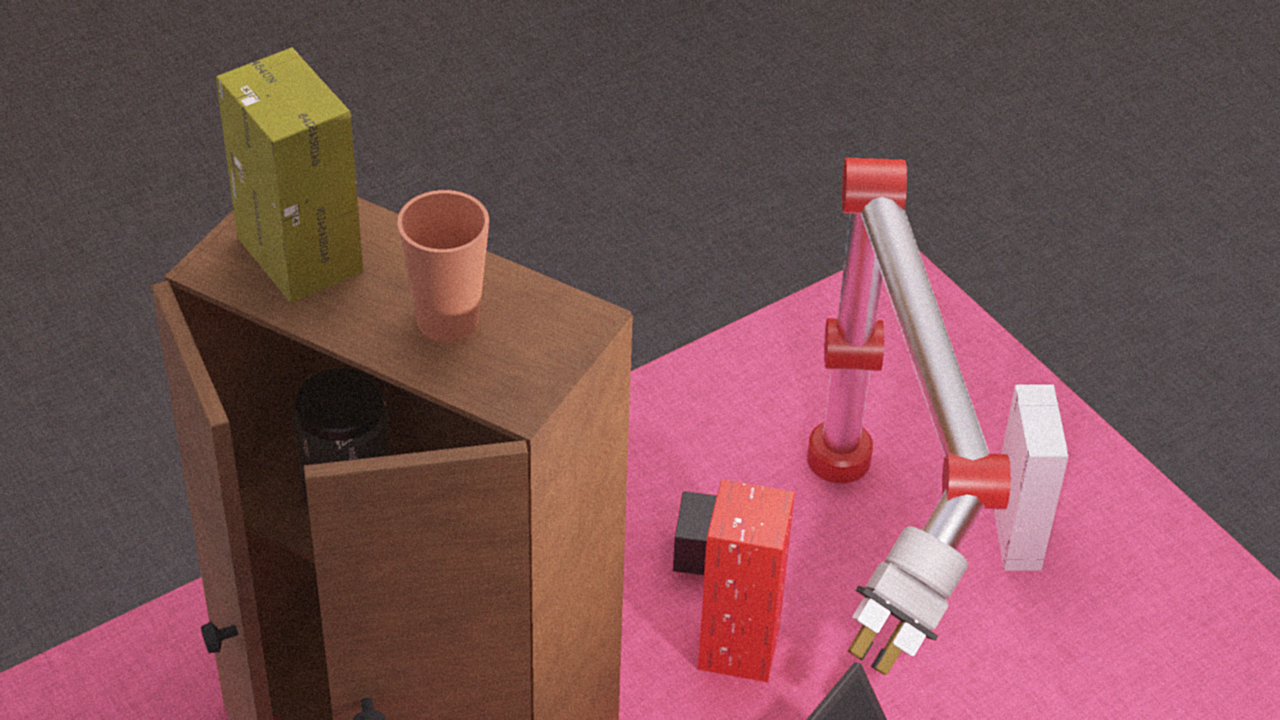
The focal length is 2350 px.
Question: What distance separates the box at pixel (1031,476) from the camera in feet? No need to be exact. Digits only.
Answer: 8

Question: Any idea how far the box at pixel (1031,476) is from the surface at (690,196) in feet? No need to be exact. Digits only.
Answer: 5

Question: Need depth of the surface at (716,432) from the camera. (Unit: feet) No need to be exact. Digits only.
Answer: 8

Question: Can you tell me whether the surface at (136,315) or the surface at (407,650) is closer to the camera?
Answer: surface at (407,650)

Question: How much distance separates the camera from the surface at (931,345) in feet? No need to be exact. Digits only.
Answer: 7

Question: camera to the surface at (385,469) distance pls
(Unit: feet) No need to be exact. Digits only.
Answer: 6

